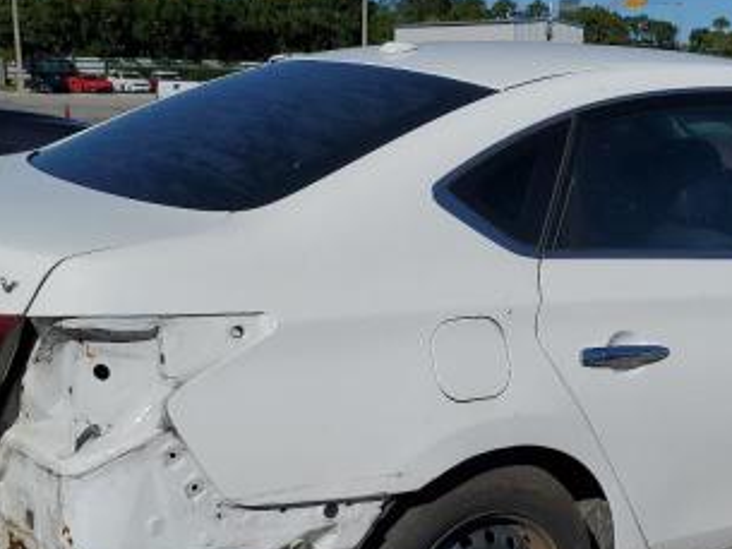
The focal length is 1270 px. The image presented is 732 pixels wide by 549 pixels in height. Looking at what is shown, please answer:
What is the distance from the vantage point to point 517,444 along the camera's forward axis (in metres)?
2.95

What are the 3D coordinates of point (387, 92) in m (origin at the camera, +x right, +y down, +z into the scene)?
(0.06, -0.48, 3.43)

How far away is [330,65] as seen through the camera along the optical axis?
388 cm

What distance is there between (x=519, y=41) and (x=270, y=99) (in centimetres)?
100

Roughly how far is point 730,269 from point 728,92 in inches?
21.4

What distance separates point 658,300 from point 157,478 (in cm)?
135

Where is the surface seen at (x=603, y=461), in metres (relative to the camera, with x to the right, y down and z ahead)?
(0.60, 0.47, 3.13)

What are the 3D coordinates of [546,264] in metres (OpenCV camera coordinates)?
(0.44, -0.02, 3.06)

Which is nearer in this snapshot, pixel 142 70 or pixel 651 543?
pixel 651 543

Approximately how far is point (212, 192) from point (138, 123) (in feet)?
3.07

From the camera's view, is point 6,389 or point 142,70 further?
point 142,70

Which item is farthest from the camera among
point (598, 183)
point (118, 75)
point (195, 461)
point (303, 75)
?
point (118, 75)

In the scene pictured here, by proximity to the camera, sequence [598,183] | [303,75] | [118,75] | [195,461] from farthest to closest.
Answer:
[118,75] > [303,75] > [598,183] > [195,461]

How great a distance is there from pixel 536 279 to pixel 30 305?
3.76 ft

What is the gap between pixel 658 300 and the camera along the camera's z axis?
3188mm

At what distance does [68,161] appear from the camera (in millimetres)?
3674

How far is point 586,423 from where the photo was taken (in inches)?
121

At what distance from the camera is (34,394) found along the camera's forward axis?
273 centimetres

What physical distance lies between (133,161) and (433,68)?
843mm

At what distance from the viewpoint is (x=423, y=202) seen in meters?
2.97

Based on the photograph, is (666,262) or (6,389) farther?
(666,262)

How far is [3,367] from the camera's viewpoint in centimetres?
271

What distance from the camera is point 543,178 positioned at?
125 inches
